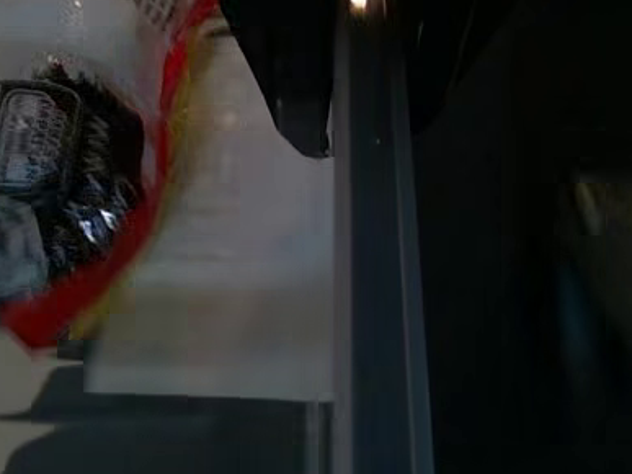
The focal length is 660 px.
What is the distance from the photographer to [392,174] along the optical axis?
7.9 cm

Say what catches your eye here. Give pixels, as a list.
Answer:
- clear plastic tub (374, 358)

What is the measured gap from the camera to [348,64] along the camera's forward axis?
0.08 m

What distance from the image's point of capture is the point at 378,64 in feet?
0.26

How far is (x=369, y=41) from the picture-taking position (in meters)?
0.08

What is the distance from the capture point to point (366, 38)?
0.08 metres
